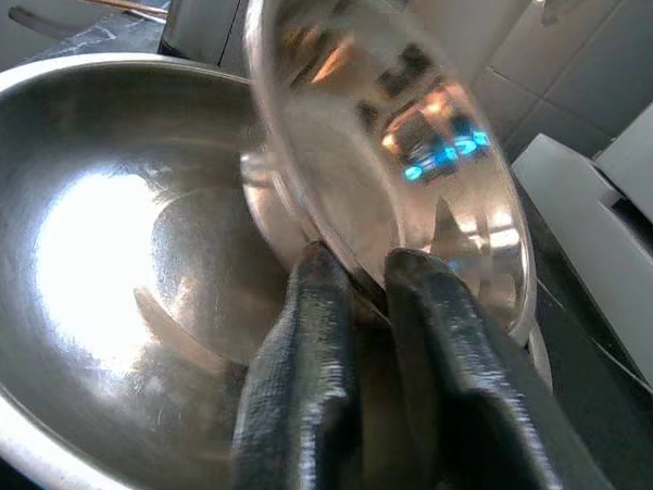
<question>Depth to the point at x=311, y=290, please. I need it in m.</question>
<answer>Estimated at 0.08 metres.</answer>
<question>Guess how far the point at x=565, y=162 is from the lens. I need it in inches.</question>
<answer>It's 17 inches away.</answer>
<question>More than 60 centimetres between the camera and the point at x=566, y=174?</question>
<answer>nope</answer>
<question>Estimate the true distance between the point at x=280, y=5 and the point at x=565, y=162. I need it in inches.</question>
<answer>Roughly 15 inches in a straight line.</answer>
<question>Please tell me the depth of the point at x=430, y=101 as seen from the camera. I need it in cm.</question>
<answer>Roughly 18 centimetres from the viewpoint.</answer>
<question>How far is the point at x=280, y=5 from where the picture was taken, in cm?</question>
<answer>Approximately 12 centimetres.</answer>
